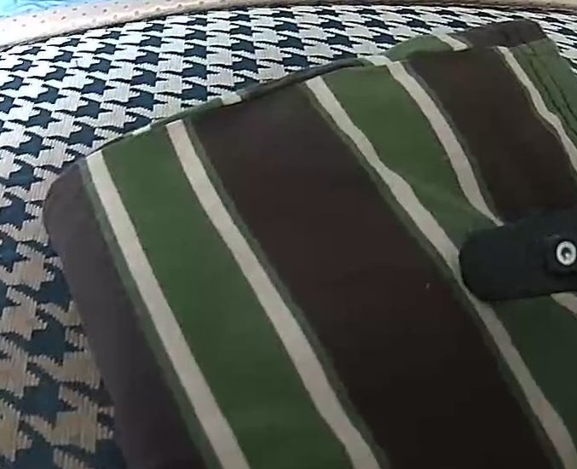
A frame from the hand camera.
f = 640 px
What's the additional depth of the spot at 49,55 compared with the folded striped garment located at 377,321?
Approximately 18 cm.
Estimate the distance between the camera and the spot at 250,161.
Approximately 20 cm.
Which one's further back, the spot at 420,258 or the spot at 429,428?
The spot at 420,258.
I need to know: is the spot at 550,48 over 50 cm from the camera?
No.
